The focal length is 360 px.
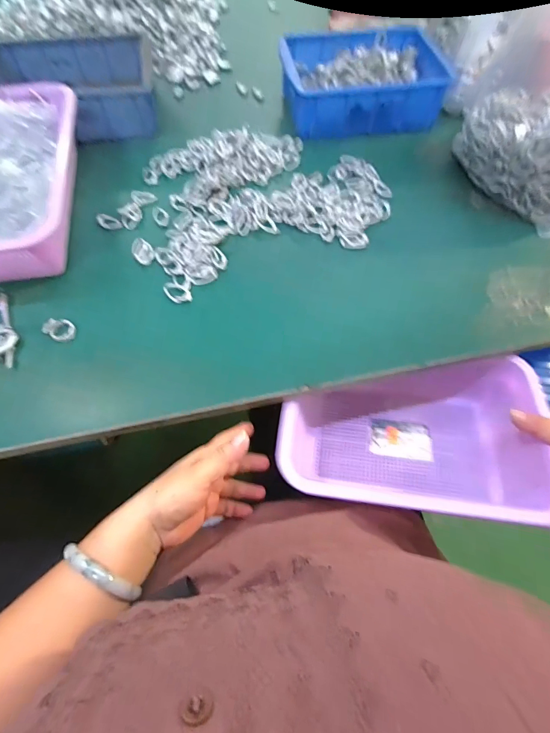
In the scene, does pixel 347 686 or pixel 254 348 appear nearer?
pixel 347 686

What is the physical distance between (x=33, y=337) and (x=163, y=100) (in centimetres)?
46.3

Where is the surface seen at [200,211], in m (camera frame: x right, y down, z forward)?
(-0.099, -0.205, 0.482)

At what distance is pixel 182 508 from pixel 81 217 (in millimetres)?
408

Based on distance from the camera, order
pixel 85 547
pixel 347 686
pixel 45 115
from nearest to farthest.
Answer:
pixel 347 686 → pixel 85 547 → pixel 45 115

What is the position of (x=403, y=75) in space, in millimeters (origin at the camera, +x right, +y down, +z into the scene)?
(204, -462, 578)

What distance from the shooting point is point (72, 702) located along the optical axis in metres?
0.152

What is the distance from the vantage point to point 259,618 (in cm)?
17.2

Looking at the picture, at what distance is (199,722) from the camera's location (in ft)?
0.452

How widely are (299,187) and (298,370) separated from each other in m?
0.251

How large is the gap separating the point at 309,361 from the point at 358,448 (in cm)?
13.9

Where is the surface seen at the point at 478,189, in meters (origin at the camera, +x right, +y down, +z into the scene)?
(0.284, -0.247, 0.506)

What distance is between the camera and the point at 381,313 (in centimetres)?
47.6

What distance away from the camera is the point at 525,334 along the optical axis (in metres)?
0.405

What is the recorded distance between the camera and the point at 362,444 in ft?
1.405

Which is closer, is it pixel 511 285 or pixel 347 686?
pixel 347 686

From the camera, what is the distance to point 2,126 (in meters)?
0.452

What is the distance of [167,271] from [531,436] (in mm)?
433

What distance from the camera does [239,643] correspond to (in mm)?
162

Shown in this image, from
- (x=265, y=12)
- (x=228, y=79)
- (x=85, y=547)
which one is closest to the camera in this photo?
(x=85, y=547)

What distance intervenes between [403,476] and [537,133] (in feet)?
1.352

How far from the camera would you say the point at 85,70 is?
0.598m

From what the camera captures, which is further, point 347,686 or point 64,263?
point 64,263
